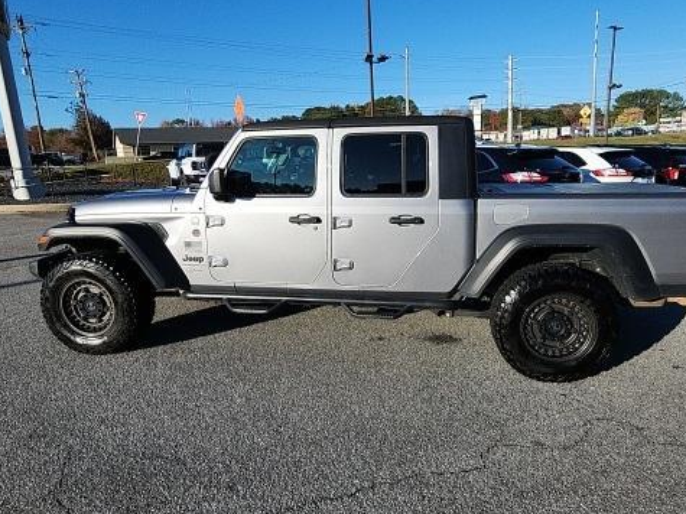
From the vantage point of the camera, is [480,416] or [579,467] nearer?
[579,467]

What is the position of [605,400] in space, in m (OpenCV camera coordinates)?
(1.78, 0.97, 3.29)

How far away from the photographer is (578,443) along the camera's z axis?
2831 mm

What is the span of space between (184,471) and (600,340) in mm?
2841

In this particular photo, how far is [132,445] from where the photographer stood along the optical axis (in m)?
3.00

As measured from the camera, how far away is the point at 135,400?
11.5 feet

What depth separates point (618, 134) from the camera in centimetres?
7258

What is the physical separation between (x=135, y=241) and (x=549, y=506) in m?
3.42

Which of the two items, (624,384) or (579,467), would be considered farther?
(624,384)

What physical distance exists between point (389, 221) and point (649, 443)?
2.14 metres

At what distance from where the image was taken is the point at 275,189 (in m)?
3.92

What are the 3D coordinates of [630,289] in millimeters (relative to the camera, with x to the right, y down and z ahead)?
(2055, 232, 3458)

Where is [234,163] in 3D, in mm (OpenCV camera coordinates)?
(-855, -743, 4001)

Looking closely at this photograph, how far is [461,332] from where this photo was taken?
14.9 feet

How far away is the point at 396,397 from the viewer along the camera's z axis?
343cm

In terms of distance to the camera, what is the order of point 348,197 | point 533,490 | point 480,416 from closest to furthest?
1. point 533,490
2. point 480,416
3. point 348,197

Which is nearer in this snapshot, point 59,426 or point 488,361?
point 59,426

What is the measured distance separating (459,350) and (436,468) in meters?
1.60

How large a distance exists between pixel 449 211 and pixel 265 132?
1578 mm

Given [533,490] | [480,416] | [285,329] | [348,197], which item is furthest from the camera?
[285,329]

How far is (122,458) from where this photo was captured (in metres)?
2.88

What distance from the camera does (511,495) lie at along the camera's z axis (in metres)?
2.45

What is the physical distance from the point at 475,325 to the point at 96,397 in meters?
3.22
